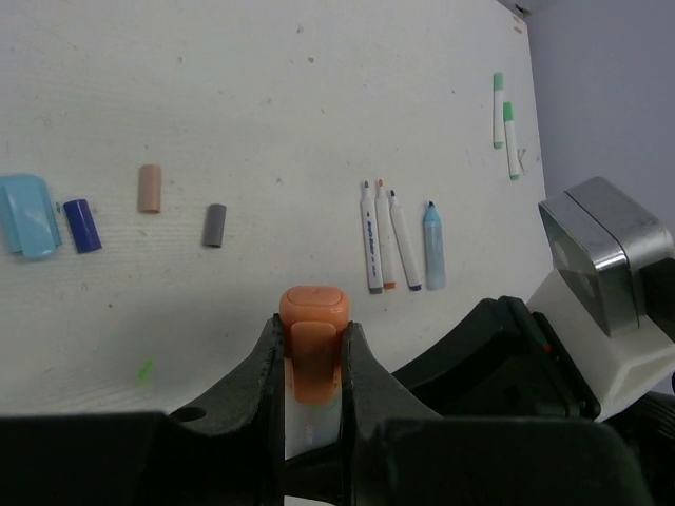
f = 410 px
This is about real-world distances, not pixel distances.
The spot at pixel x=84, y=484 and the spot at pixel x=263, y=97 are 34.3 cm apart.
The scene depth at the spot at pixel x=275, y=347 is 11.3 cm.
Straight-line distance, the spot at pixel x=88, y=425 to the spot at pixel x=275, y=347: 8.2 cm.
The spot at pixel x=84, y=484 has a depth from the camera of 3.0 cm.
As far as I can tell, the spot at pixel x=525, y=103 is 70.9 cm from the camera.
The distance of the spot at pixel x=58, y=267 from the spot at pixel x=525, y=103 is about 72.8 cm.
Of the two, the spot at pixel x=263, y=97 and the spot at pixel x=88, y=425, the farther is the spot at pixel x=263, y=97.
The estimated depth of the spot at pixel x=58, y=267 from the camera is 23.3 cm.
